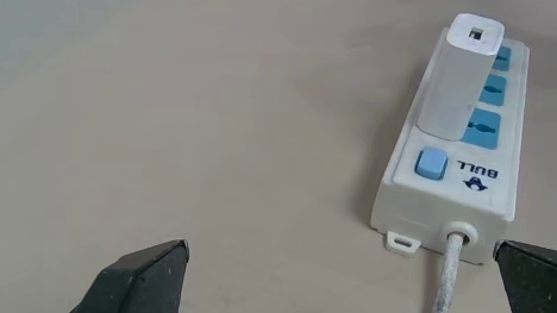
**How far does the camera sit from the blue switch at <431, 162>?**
The depth is 20.6 cm.

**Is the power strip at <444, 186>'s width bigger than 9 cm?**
No

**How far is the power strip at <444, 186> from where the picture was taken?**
The depth is 20.1 cm.

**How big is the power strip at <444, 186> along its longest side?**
About 8.5 cm.

